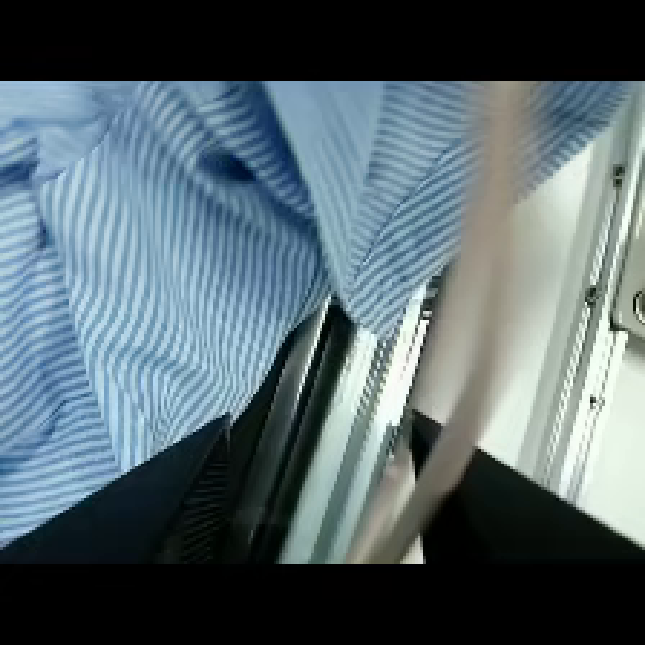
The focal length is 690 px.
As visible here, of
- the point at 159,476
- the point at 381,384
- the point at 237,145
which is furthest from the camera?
the point at 381,384

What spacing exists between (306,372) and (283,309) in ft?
0.198

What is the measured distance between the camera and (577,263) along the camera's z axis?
0.351 m

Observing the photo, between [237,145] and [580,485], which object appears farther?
[580,485]

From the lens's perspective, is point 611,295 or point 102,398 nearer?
point 102,398

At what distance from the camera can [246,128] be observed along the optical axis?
225 mm

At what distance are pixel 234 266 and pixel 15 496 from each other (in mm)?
107

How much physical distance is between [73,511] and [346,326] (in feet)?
0.696

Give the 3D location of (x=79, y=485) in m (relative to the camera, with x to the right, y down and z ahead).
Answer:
(-0.076, 0.052, 0.235)

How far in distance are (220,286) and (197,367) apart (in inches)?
1.16

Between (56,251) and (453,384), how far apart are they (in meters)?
0.189

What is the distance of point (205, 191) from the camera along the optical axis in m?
0.232

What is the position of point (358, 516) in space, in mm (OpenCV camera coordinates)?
(26, 82, 311)

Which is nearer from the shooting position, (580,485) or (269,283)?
(269,283)

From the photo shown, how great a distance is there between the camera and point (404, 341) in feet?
1.044

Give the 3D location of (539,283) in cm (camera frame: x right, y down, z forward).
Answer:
(11.9, -2.5, 34.5)

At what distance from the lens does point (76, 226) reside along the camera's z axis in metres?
0.231

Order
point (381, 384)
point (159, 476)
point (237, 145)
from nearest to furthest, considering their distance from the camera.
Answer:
point (159, 476) → point (237, 145) → point (381, 384)

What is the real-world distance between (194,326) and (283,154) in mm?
67

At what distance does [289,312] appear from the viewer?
0.816ft

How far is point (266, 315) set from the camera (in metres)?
0.247

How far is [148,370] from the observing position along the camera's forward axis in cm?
23.9

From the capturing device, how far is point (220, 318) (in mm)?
244
